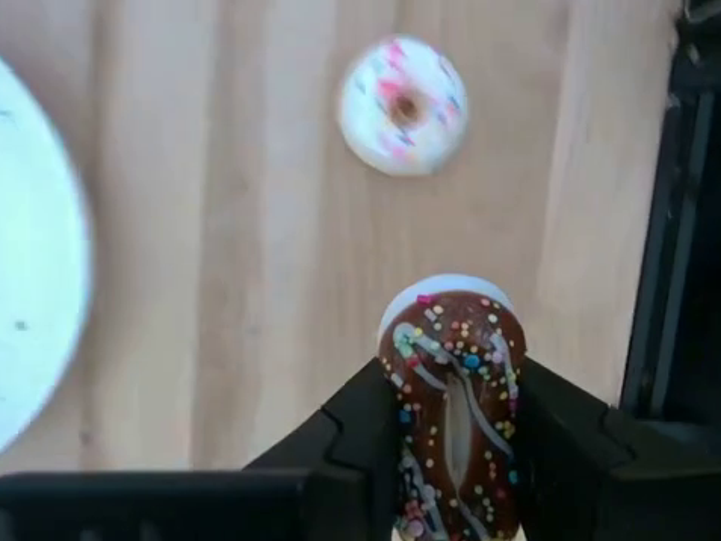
Determine the distance from the spot at column 706, row 370 to the brown mini donut @ column 449, row 405.
[A] 0.301 m
[B] 0.183 m
=> B
Say whether the spot at column 584, row 92 is located less than 0.3 m from the camera that shot this.
[A] Yes
[B] No
=> A
The brown mini donut @ column 449, row 405 is how far from the camera?
[A] 0.081 m
[B] 0.151 m
=> A
Which one is closer to the lens, the spot at column 404, row 44 or the spot at column 510, row 422, in this image?
[A] the spot at column 404, row 44
[B] the spot at column 510, row 422
=> B
